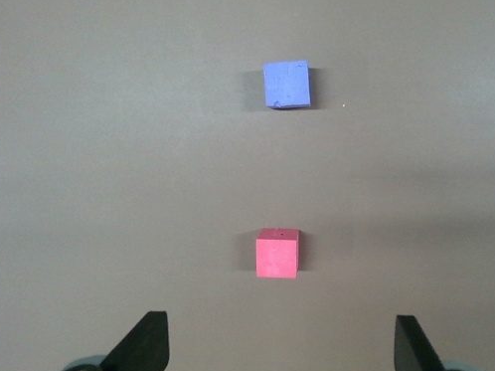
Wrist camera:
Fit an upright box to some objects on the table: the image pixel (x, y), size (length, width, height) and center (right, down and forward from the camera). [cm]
- pink cube: [276, 249], [6.6, 6.0, 5.9], [4.8, 9.9, 59.3] cm

